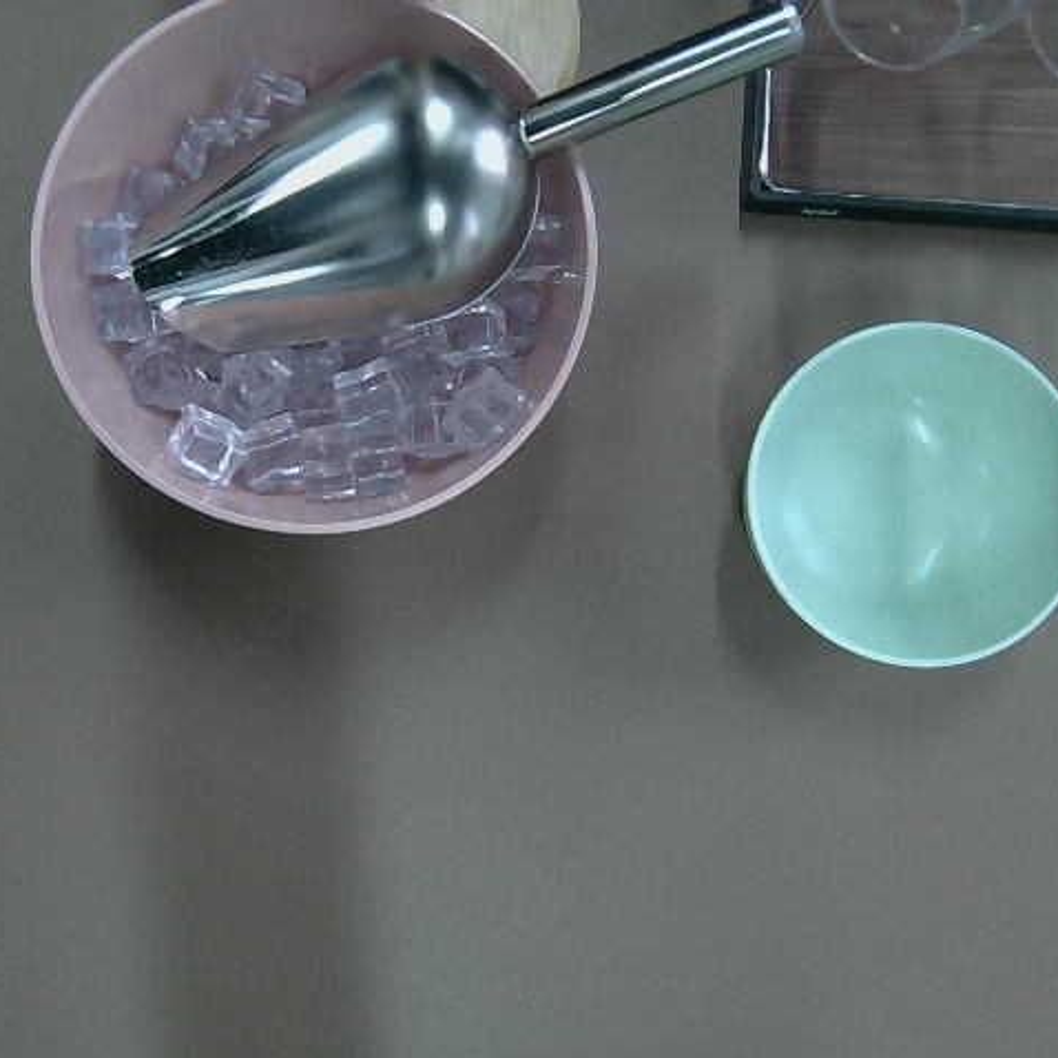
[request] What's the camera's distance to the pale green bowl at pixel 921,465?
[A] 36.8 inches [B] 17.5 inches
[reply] B
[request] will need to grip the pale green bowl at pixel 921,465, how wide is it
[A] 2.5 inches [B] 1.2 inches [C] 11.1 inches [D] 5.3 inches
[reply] D
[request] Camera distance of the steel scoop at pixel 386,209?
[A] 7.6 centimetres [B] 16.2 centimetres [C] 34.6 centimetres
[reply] C
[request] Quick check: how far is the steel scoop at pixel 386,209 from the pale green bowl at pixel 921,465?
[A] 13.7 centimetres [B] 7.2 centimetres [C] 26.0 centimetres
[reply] C
